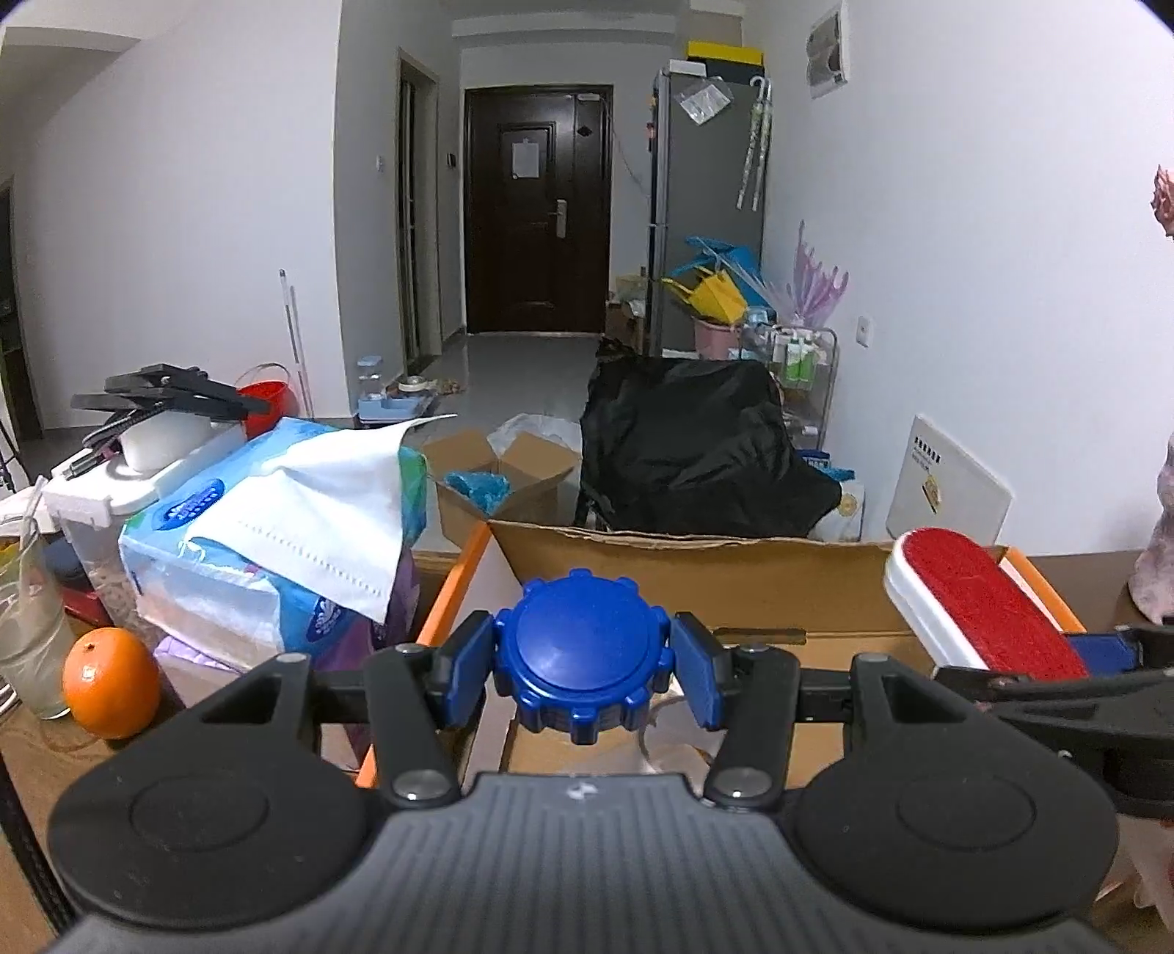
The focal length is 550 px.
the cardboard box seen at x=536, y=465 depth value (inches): 66.2
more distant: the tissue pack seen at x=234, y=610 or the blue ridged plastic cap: tissue pack
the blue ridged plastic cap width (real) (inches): 1.8
